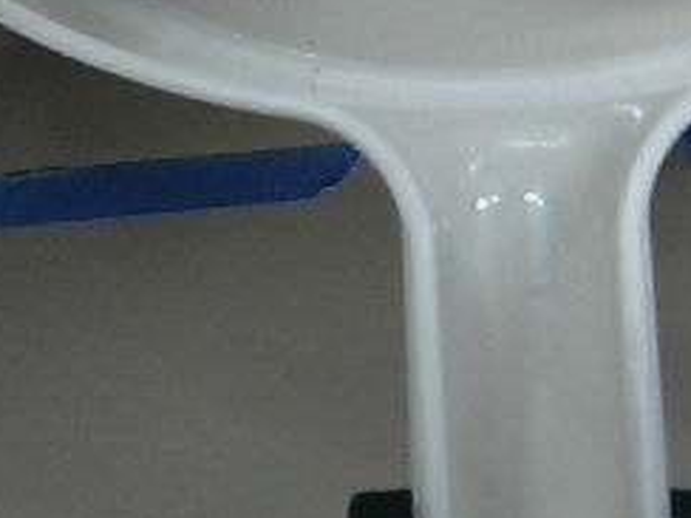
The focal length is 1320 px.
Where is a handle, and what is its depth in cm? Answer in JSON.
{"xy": [525, 208], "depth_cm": 16.1}
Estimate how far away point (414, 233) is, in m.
0.16
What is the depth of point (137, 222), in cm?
23.9
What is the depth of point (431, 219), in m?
0.16
